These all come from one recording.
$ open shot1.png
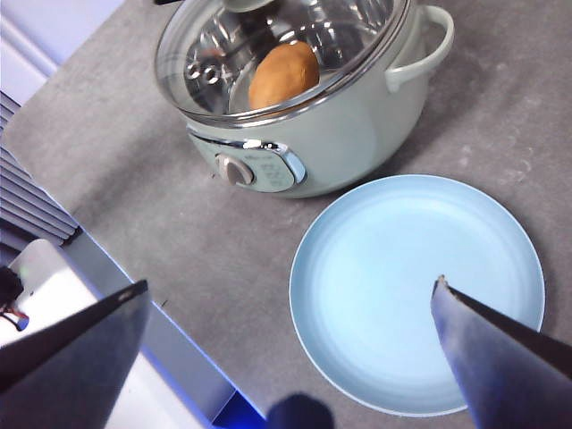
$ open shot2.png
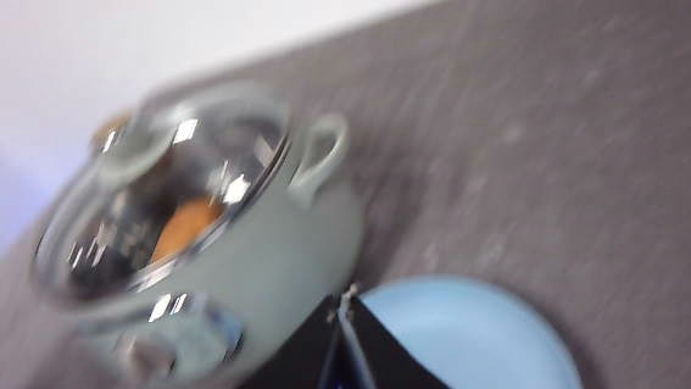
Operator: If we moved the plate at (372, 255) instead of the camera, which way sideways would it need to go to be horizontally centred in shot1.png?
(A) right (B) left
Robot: B
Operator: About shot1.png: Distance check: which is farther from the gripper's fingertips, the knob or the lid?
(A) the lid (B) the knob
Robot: A
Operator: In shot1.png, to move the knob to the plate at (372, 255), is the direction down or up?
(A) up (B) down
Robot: B
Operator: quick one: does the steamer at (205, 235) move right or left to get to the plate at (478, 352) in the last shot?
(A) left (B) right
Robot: B
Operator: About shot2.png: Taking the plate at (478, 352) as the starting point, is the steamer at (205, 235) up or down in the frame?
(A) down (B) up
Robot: B
